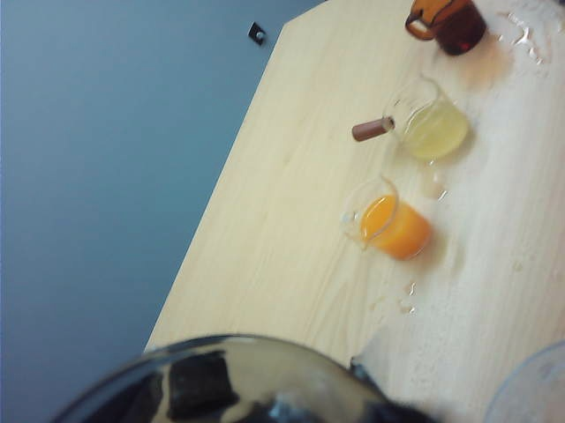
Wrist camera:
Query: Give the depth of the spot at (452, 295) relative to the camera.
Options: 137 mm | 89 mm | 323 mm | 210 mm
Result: 323 mm
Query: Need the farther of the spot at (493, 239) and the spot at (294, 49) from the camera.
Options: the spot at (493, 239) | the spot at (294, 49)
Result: the spot at (294, 49)
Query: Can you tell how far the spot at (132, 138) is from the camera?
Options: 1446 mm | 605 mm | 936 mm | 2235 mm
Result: 1446 mm
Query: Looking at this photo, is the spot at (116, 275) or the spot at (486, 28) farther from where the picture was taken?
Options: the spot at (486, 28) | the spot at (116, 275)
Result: the spot at (116, 275)
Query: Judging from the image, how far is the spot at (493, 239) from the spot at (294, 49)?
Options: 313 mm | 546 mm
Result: 546 mm
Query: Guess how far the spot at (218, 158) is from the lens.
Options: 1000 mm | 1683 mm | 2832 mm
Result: 1683 mm
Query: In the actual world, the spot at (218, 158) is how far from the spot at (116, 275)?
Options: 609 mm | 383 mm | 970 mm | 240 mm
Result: 609 mm
